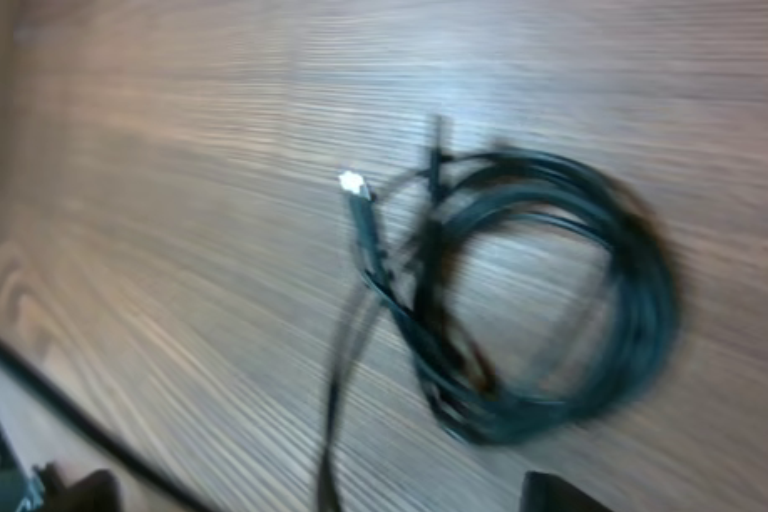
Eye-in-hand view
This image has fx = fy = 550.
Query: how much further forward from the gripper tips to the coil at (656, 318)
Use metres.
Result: 0.084 metres
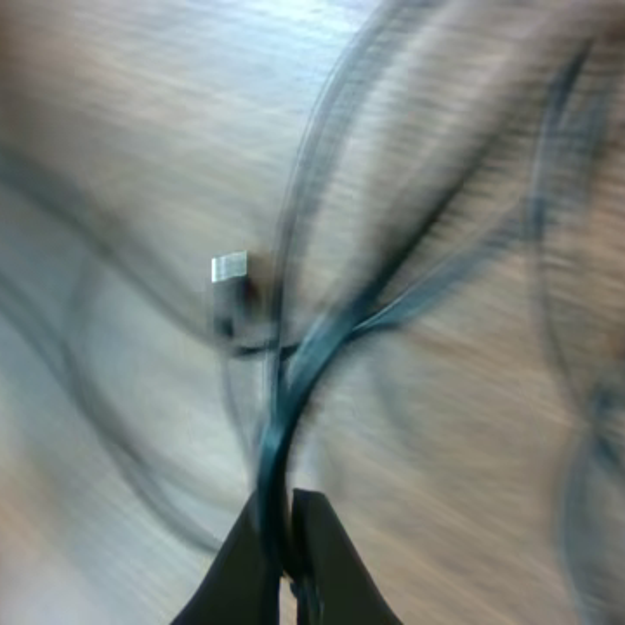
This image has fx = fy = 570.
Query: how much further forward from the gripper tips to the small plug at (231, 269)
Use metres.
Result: 0.079 metres
